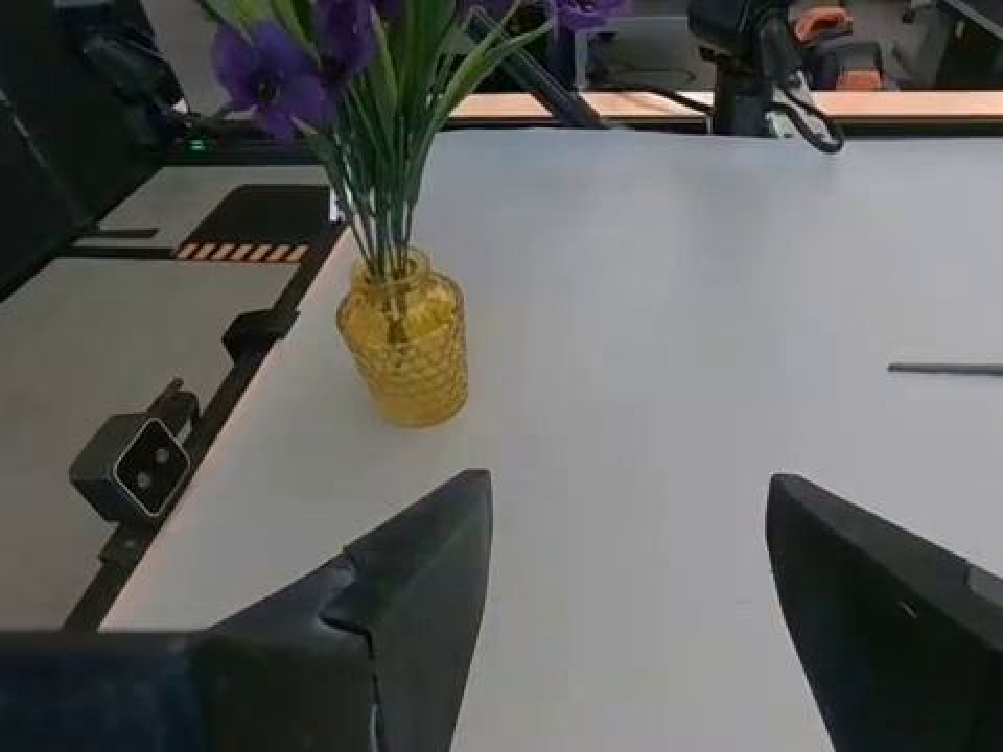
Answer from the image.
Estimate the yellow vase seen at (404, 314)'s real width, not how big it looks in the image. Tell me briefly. The yellow vase seen at (404, 314) is roughly 2.6 in across.
